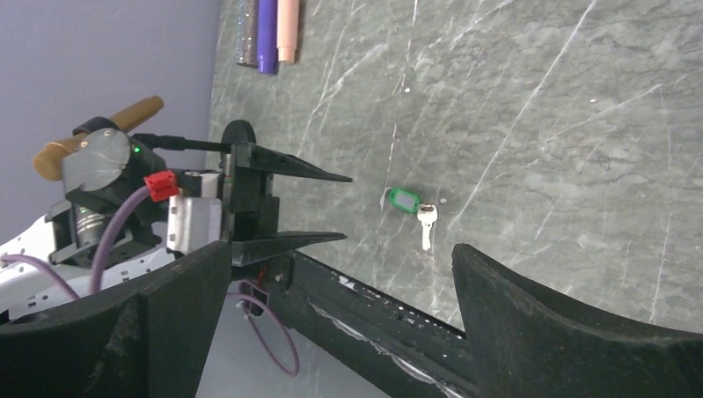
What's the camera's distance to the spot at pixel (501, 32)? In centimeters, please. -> Maybe 38.6 cm.
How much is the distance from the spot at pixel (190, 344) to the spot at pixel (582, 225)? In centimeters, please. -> About 33.7 cm apart.
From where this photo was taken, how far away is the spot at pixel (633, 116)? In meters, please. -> Somewhere near 0.310 m.
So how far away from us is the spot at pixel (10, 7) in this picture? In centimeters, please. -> I'd estimate 60.5 cm.
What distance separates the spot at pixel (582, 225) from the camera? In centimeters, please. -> 33.4 cm, roughly.
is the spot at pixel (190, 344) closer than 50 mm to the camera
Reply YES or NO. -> NO
